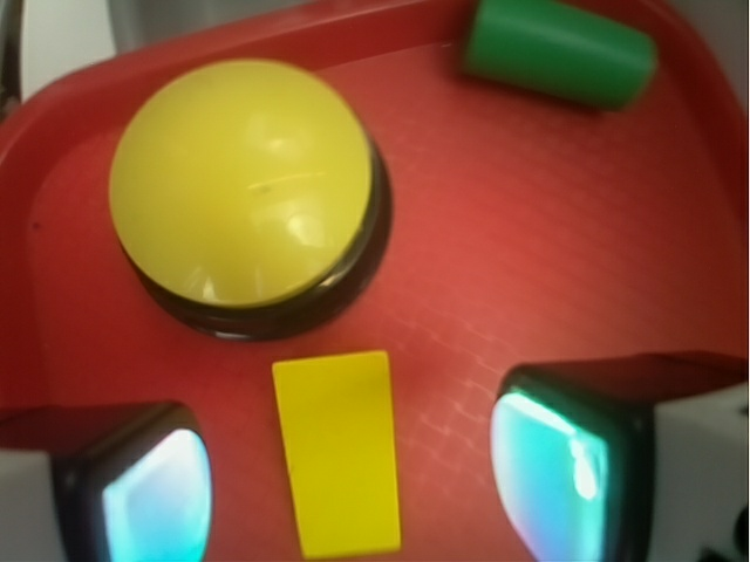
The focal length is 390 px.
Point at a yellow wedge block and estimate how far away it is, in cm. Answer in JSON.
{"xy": [336, 450], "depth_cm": 10.3}
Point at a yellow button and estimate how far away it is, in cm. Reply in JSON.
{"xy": [244, 182], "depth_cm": 9.8}
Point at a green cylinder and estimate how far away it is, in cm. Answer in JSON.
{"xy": [560, 54], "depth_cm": 12.0}
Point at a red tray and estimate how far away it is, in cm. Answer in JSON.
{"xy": [492, 282], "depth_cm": 13.0}
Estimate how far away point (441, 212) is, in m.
0.133
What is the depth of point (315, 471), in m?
0.104
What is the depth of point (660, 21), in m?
0.144
